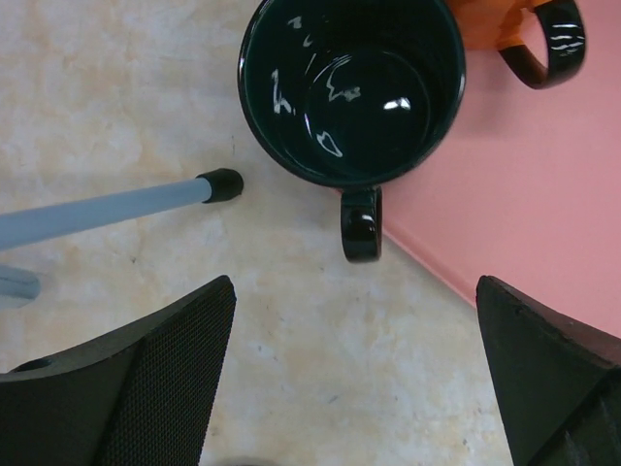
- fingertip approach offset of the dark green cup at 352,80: 4 in.
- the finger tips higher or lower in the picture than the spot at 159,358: Higher.
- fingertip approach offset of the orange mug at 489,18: 5 in.
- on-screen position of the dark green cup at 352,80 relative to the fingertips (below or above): Above.
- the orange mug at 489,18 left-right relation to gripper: Right.
